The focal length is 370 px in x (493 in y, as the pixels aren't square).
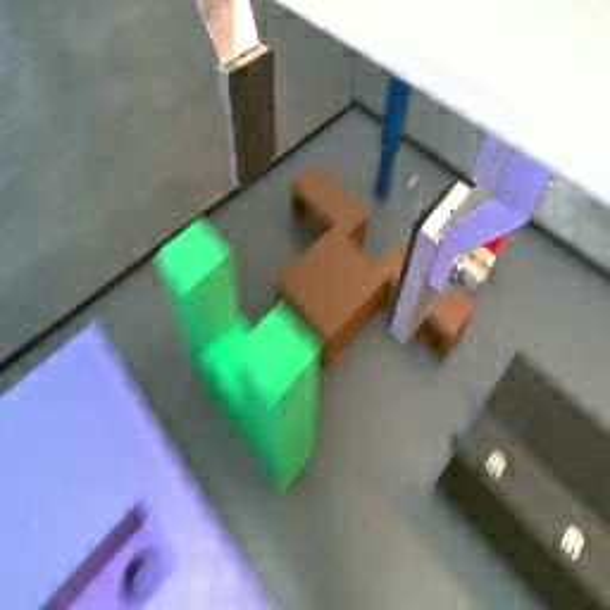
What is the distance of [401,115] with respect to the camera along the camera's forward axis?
0.327 m

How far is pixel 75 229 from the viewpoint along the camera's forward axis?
0.309 m

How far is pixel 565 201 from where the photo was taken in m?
0.350

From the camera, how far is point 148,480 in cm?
19.7

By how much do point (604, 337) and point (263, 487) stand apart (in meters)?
0.291

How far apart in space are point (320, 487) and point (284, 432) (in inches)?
2.71

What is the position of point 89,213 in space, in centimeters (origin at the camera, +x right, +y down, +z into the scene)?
(-17.7, -6.0, 31.4)

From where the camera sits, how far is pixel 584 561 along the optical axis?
0.728 feet

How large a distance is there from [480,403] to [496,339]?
5.1 centimetres

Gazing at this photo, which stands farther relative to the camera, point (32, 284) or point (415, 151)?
point (415, 151)

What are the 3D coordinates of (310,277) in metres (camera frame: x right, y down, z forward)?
(0.010, -0.018, 0.296)

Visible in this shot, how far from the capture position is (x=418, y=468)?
25.5 cm

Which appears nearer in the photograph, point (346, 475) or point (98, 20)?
point (346, 475)

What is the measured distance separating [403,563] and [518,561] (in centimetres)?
6.5

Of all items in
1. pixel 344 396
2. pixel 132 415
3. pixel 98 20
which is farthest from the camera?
pixel 98 20

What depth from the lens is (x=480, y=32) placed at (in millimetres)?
64

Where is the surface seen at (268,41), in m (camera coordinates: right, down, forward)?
(-0.031, -0.207, 0.384)

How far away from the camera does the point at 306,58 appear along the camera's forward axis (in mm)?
413

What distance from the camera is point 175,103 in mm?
347

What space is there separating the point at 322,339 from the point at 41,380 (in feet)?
0.596

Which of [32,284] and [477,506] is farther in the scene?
[32,284]

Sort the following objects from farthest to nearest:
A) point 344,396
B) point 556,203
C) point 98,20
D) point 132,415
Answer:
point 556,203 > point 98,20 > point 344,396 > point 132,415

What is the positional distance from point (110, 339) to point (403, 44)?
0.297 m
